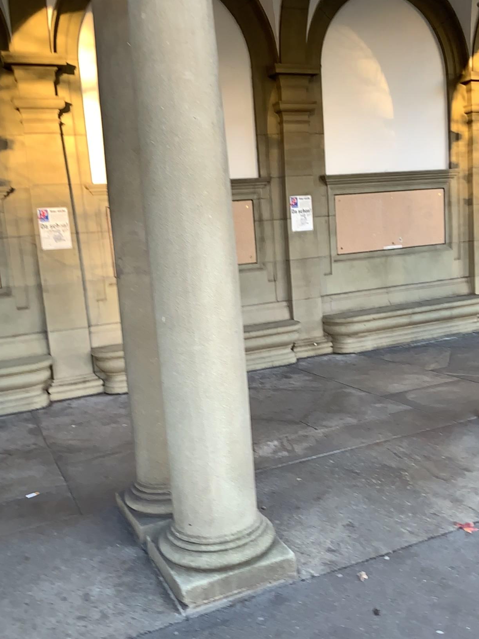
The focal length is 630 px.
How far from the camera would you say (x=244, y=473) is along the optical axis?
2956mm

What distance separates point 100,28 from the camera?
3.24 m

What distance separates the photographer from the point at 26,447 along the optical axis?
493cm

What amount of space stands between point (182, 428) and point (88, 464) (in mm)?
1977

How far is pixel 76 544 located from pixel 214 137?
227 centimetres

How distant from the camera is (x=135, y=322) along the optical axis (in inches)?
132

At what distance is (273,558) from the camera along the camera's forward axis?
2926mm

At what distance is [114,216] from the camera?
11.1ft

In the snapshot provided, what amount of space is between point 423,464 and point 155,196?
2.58 meters

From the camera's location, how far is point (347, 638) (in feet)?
8.14

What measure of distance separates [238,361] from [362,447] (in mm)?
1984

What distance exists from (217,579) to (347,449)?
1.92 m

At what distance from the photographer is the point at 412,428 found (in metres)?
4.78

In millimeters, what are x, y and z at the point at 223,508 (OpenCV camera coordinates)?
(-74, 878, 2886)

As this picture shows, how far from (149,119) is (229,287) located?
2.60 feet

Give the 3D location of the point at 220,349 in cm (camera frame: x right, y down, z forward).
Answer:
(-8, 14, 282)

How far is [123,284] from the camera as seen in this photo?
135 inches

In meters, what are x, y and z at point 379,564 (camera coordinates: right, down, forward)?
(0.68, 1.18, 2.99)
